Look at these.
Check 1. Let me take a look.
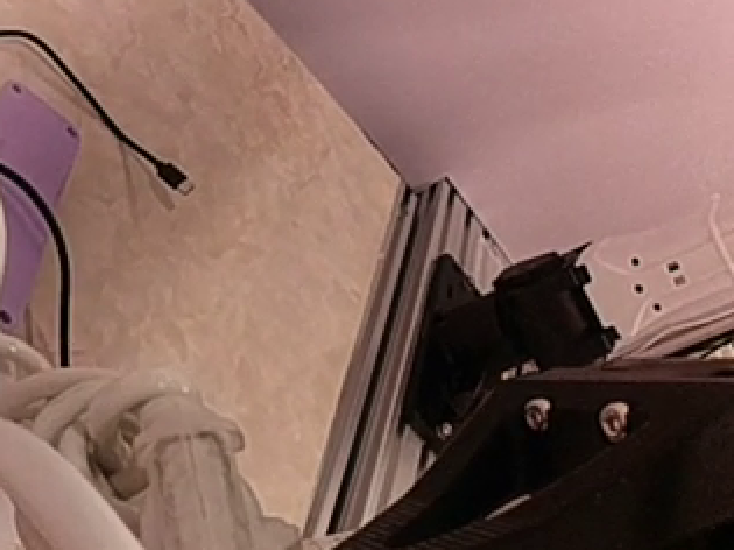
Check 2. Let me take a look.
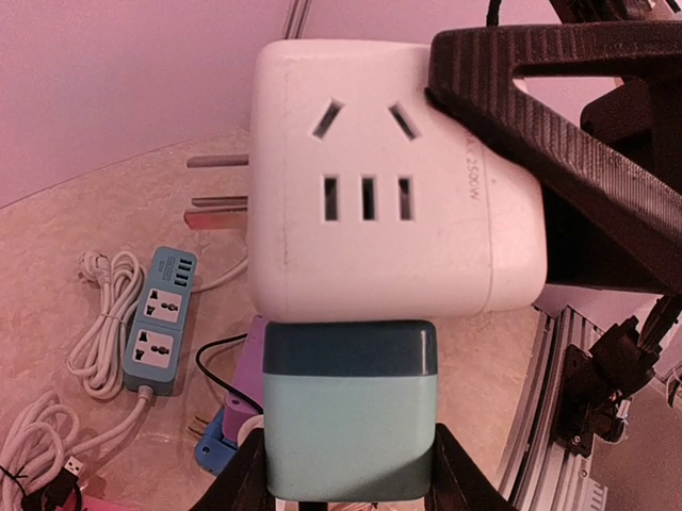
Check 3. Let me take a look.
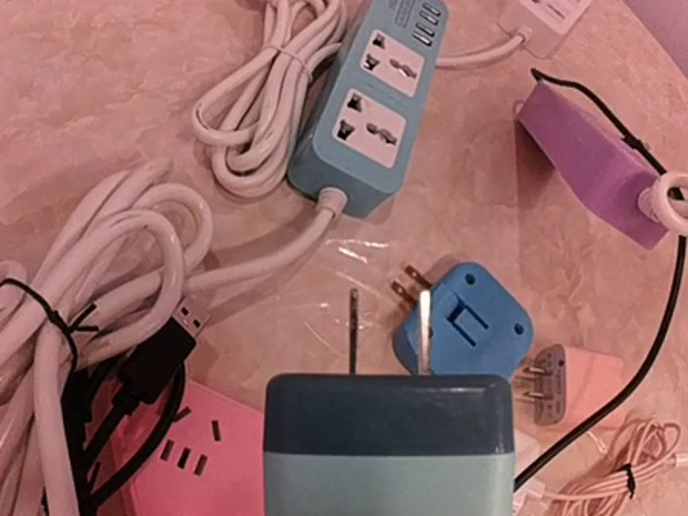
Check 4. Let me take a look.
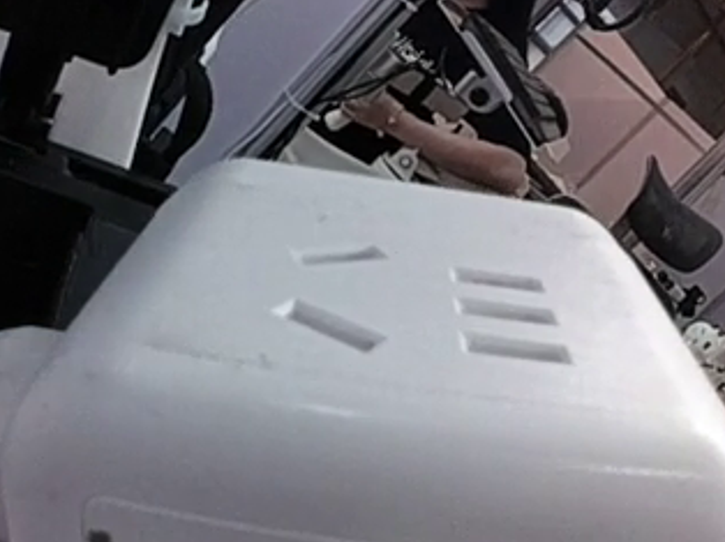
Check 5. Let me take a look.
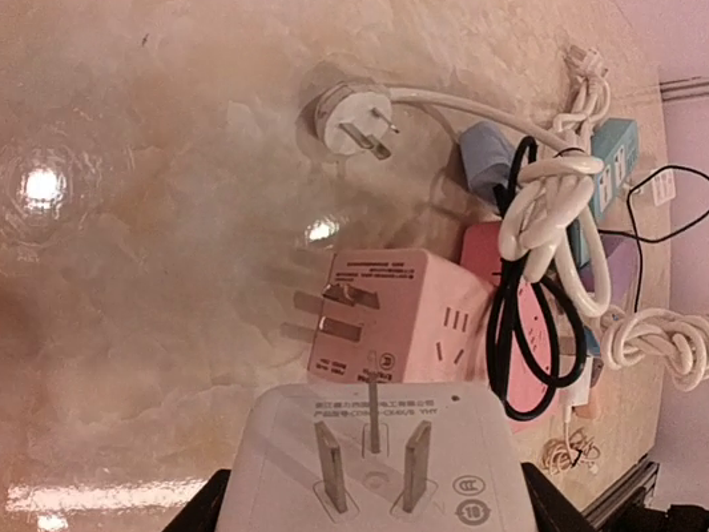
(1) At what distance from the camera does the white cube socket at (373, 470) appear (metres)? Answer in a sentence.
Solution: The distance between the lens and the white cube socket at (373, 470) is 0.082 meters.
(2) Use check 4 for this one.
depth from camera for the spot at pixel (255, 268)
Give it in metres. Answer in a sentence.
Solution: The estimated depth of the spot at pixel (255, 268) from the camera is 0.071 meters.
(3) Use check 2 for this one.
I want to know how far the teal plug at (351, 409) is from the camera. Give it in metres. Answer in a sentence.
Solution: The range from the camera to the teal plug at (351, 409) is 0.077 meters.
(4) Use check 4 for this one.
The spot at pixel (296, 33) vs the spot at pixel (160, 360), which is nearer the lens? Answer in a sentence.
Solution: The nearer to the camera, of the spot at pixel (296, 33) and the spot at pixel (160, 360), is the spot at pixel (160, 360).
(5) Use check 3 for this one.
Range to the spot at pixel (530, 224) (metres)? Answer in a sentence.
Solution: The camera is separated from the spot at pixel (530, 224) by 0.316 meters.
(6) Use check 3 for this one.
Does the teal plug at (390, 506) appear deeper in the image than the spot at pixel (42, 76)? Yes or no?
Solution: No.
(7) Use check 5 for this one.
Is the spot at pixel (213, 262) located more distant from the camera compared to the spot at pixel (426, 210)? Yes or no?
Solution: No.
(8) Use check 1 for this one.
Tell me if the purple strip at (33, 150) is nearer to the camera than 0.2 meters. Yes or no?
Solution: No.
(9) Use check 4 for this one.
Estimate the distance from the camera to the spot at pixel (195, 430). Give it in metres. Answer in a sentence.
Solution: Seen from the camera, the spot at pixel (195, 430) lies at a depth of 0.052 meters.
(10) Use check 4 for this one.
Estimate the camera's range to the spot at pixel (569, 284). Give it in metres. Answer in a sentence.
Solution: The camera depth at the spot at pixel (569, 284) is 0.079 meters.
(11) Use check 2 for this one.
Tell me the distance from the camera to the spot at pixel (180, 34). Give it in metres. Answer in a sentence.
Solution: In camera coordinates, the spot at pixel (180, 34) has a depth of 0.497 meters.
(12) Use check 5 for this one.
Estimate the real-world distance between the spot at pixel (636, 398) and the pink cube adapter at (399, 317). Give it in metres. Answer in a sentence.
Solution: The distance of the spot at pixel (636, 398) from the pink cube adapter at (399, 317) is about 0.563 meters.
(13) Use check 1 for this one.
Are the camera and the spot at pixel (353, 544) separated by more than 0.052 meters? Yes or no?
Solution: Yes.
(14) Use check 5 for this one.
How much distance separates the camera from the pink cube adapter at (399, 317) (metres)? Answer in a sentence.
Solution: Along the camera's viewing axis, the pink cube adapter at (399, 317) is 0.178 meters out.
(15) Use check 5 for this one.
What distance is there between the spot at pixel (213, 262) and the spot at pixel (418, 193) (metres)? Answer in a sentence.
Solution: The spot at pixel (213, 262) and the spot at pixel (418, 193) are 0.127 meters apart.
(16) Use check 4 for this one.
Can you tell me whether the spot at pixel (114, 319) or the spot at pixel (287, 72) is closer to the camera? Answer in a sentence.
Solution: From the camera's viewpoint, the closer of the spot at pixel (114, 319) and the spot at pixel (287, 72) is the spot at pixel (114, 319).
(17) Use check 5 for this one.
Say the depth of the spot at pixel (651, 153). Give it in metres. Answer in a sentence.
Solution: The spot at pixel (651, 153) has a depth from the camera of 0.616 meters.
